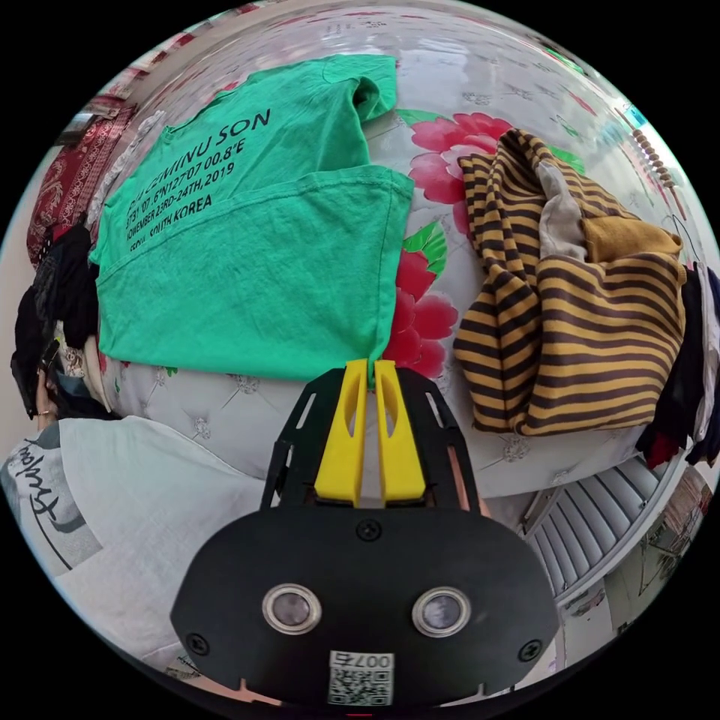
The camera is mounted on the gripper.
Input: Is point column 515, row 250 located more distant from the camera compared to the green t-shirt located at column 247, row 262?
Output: No
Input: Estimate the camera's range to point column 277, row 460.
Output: ~6.9 centimeters
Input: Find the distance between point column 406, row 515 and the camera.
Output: ~4.7 centimeters
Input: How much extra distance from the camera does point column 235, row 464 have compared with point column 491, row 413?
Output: ~9.7 centimeters
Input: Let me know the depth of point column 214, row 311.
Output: ~18.8 centimeters
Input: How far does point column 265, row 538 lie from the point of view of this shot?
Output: ~4.1 centimeters
